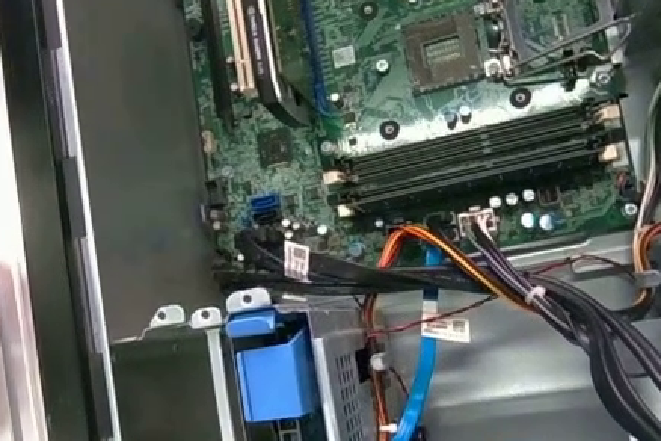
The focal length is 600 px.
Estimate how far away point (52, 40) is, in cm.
23.5
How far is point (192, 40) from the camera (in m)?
0.389
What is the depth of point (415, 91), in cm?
34.8
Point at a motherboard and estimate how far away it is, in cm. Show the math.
Pixel: (402, 67)
Endpoints: (196, 92), (612, 63)
Apparent size = sqrt((612 - 196)**2 + (92 - 63)**2) = 417 px
True size ~ 24.8 cm
Distance = focal length * true size / apparent size = 600 * 24.8 / 417 = 35.7 cm
